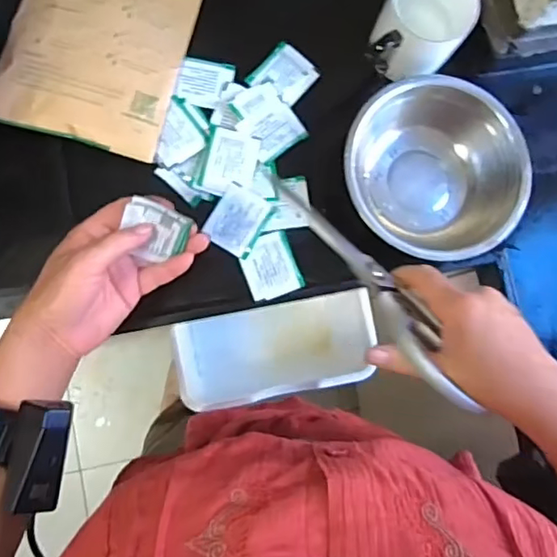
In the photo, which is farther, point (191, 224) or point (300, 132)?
point (300, 132)

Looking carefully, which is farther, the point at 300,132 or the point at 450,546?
the point at 300,132

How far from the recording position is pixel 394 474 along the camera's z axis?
0.310m

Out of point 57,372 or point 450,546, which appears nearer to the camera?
point 450,546

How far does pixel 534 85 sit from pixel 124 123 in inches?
16.75

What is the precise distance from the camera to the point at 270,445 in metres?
0.338

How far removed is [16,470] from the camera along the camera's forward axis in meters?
0.362

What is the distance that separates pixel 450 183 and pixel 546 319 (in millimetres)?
168

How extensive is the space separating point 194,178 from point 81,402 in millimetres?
840

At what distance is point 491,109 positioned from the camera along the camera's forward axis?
52.2 cm

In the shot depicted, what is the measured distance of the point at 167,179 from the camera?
21.10 inches

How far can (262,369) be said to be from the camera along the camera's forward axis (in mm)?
664

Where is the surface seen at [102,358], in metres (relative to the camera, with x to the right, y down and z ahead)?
(-0.388, 0.176, 1.251)

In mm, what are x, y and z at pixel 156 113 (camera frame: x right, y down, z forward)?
(-114, -154, 525)

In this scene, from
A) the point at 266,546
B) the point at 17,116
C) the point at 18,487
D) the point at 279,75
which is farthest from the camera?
the point at 279,75

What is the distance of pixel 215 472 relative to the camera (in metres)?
0.312

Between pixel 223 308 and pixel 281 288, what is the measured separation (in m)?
0.059

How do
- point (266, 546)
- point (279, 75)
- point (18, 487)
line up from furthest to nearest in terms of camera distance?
point (279, 75) > point (18, 487) > point (266, 546)

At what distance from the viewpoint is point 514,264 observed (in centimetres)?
58.9

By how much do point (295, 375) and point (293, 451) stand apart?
358 mm

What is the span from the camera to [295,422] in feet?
1.410

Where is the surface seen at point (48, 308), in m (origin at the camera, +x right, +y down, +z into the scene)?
(-0.165, 0.021, 0.405)

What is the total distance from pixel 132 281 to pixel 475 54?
1.373ft
